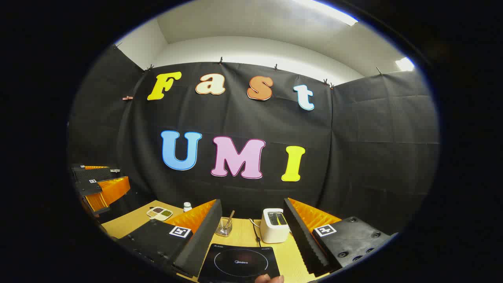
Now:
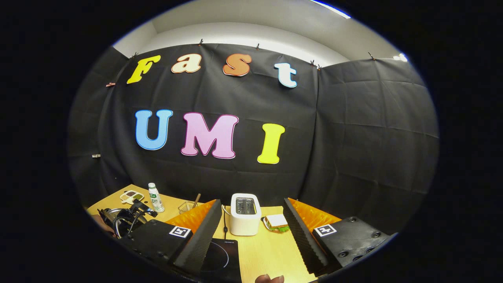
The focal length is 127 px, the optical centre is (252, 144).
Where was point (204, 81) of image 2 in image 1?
[230, 104]
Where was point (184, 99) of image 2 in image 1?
[212, 122]
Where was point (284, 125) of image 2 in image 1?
[305, 147]
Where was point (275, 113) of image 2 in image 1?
[296, 135]
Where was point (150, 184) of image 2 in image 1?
[185, 204]
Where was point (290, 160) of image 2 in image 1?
[309, 177]
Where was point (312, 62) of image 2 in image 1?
[325, 81]
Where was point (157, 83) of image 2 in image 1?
[182, 103]
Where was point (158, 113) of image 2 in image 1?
[186, 135]
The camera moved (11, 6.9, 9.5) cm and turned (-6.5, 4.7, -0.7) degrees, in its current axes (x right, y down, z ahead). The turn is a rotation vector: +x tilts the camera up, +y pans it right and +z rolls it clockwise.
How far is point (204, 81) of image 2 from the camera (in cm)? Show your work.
Match in image 1: (230, 104)
Lens distortion: too large to triangulate
Estimated depth ≈ 74.8 cm
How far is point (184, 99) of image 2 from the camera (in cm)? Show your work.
Match in image 1: (212, 122)
Lens distortion: too large to triangulate
Estimated depth ≈ 73.0 cm
